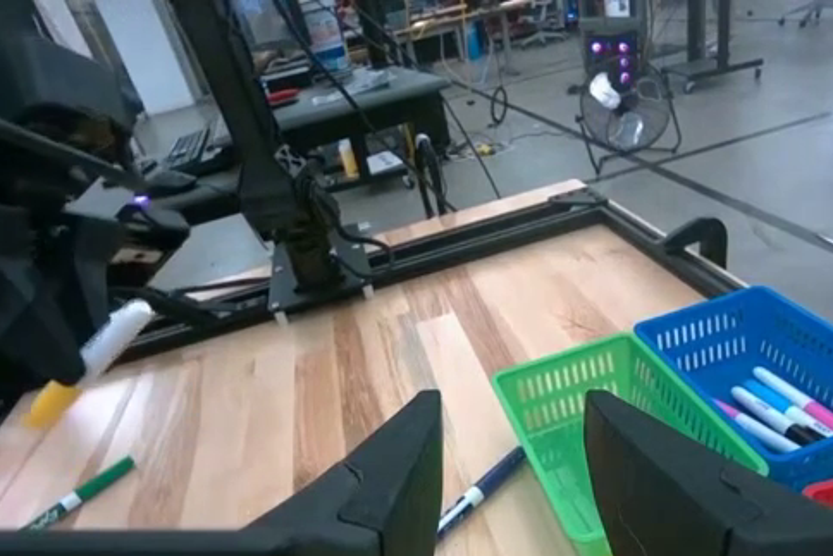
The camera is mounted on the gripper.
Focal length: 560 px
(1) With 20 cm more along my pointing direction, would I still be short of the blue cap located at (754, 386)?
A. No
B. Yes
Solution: B
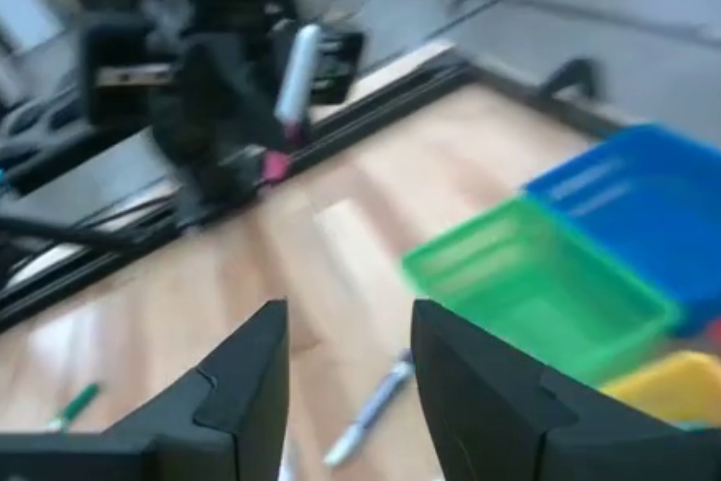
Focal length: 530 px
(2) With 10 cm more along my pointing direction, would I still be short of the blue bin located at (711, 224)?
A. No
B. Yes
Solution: B
